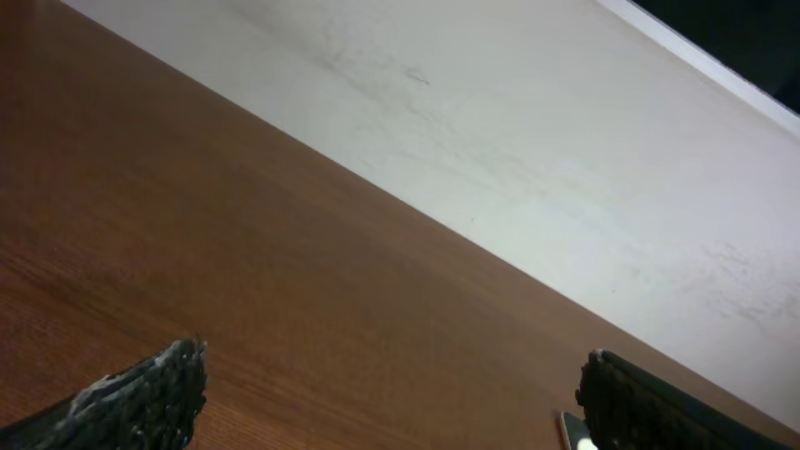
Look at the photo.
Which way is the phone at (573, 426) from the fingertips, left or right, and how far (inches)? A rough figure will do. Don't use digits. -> Right: seven inches
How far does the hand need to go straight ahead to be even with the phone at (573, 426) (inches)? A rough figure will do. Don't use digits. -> Eight inches
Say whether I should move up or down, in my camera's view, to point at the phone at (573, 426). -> Down
